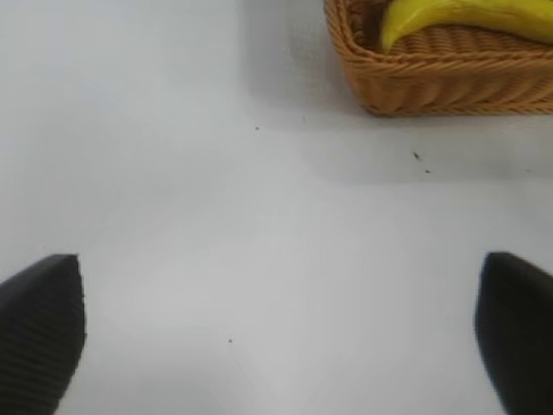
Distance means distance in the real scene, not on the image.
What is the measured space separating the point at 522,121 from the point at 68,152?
0.36m

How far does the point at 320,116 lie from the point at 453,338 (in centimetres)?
20.2

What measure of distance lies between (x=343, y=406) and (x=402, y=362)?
4.6 centimetres

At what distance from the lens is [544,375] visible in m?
0.10

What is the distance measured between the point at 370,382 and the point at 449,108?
0.748 feet

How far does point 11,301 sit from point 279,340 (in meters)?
0.28

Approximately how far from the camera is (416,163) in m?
0.45

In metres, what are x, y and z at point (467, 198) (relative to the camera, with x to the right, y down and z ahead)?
(0.141, -0.007, 0.433)

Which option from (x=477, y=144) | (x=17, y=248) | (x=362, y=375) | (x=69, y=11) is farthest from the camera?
(x=69, y=11)

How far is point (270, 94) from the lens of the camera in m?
0.49

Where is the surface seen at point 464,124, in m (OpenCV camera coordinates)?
(0.154, -0.068, 0.474)

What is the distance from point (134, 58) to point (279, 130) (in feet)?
0.50

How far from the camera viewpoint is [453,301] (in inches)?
15.24

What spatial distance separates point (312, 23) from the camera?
1.803 ft

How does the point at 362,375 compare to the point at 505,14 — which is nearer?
the point at 362,375

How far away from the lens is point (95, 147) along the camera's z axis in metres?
0.46

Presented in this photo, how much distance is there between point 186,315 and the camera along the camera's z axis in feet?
1.25

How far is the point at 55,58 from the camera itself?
1.694ft

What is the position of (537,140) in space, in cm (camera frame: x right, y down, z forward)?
(21.0, -5.4, 46.7)

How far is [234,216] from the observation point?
42.3cm

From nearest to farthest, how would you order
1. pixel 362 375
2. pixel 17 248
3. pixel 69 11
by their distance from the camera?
pixel 362 375, pixel 17 248, pixel 69 11

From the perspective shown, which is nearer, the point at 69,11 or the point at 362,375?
the point at 362,375

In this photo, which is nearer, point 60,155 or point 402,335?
point 402,335
